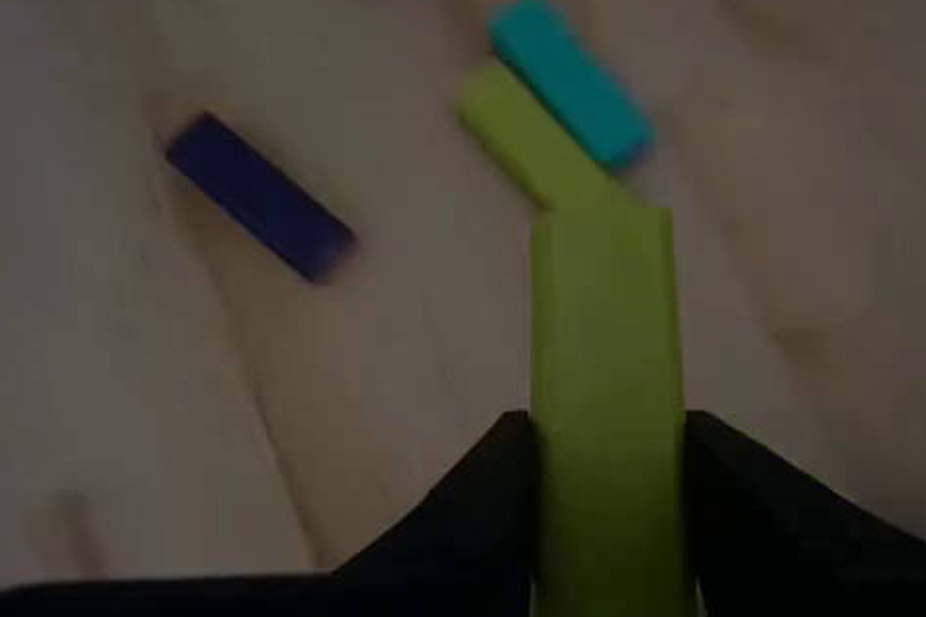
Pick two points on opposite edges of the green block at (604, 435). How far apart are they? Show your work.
Actual span ≈ 2.1 cm
Endpoints: (541, 435), (680, 435)
Apparent span = 680 - 541 = 139 px
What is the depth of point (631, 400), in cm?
9.6
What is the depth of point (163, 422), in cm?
23.4
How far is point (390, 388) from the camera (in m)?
0.234
